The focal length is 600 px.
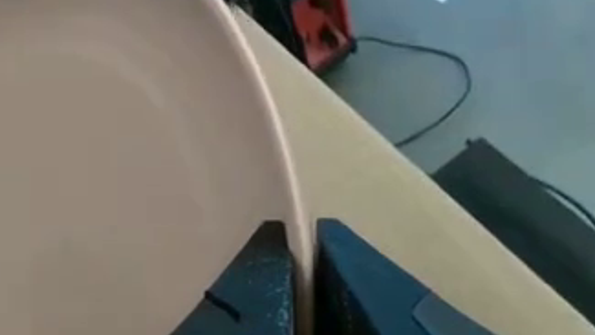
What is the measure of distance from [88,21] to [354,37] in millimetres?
1465

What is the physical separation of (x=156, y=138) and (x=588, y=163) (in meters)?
1.31

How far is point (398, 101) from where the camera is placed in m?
1.45

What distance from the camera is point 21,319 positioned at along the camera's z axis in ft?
0.55

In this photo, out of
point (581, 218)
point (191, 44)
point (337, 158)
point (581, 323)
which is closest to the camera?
point (191, 44)

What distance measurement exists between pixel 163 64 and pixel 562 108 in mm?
1368

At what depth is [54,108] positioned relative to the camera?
0.529 ft

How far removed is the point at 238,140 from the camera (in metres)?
0.12

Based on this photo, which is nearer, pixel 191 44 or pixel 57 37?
pixel 191 44

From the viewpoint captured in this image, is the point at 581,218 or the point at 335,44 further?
the point at 335,44

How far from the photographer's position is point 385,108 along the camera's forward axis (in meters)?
1.45

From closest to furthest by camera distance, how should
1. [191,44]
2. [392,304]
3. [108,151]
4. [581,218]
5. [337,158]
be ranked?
[392,304] < [191,44] < [108,151] < [337,158] < [581,218]

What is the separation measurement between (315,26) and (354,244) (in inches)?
51.82

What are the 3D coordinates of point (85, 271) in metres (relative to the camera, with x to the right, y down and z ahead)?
(-0.058, 0.028, 0.158)

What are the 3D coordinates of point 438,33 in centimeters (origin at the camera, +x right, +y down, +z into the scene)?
(35.0, -33.7, 152.0)

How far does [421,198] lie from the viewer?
240mm

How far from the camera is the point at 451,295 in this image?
220 millimetres

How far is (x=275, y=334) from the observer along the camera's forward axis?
0.07m

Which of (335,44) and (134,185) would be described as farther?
(335,44)

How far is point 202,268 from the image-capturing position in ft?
0.45

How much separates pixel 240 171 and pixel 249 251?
0.04 metres

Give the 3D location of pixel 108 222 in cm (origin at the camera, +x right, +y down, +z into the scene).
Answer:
(-5.0, 1.4, 15.4)

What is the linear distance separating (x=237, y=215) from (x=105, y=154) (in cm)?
4.8
